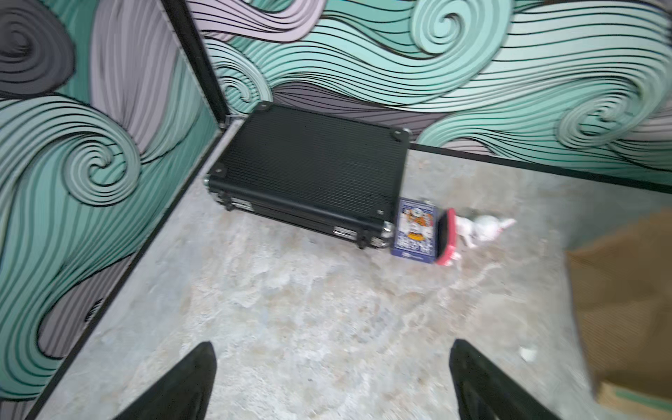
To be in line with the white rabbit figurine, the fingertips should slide 8.9 inches right.
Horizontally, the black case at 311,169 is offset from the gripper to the left.
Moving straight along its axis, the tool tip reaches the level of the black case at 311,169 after 11.6 inches.
